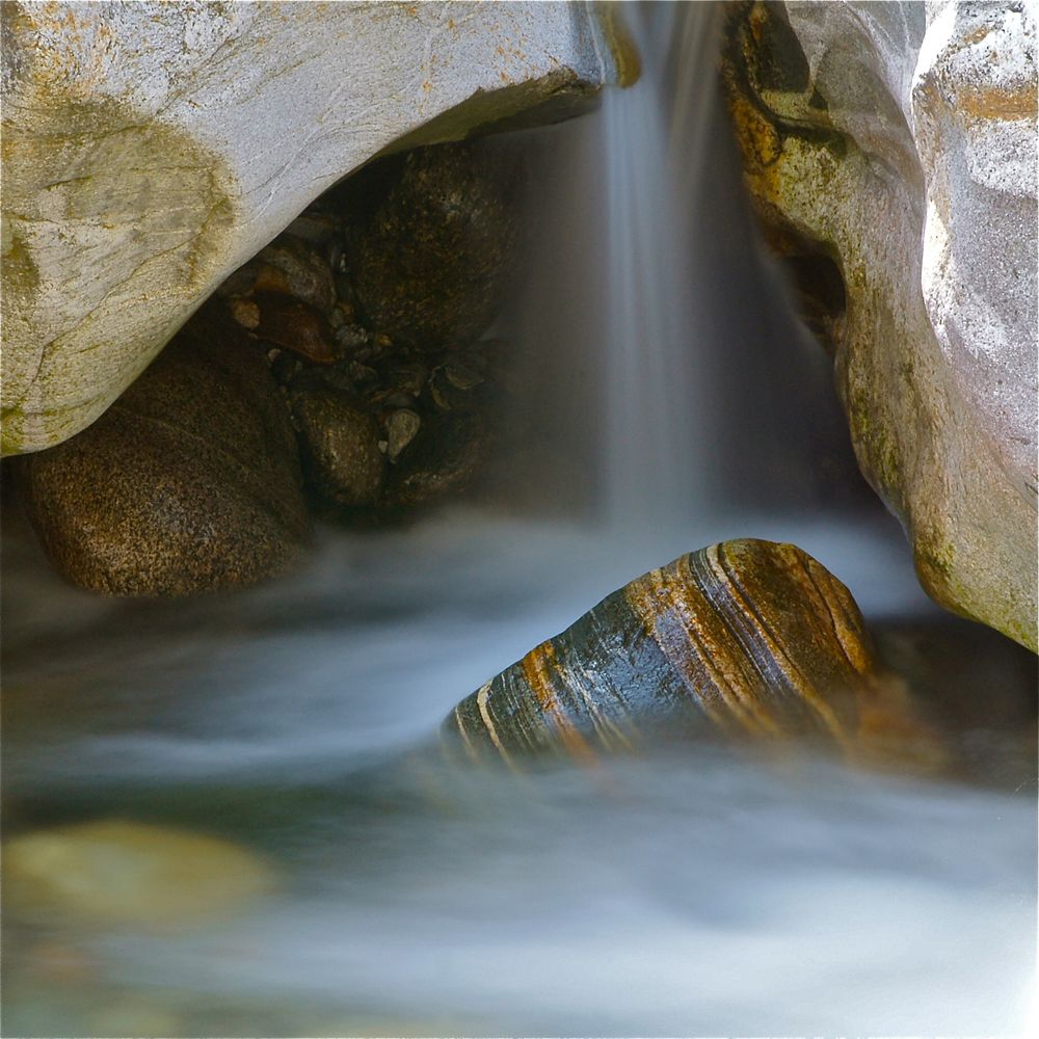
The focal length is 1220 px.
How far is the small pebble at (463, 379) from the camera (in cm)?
531.2
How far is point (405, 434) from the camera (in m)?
5.166
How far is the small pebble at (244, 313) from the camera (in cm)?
509.4
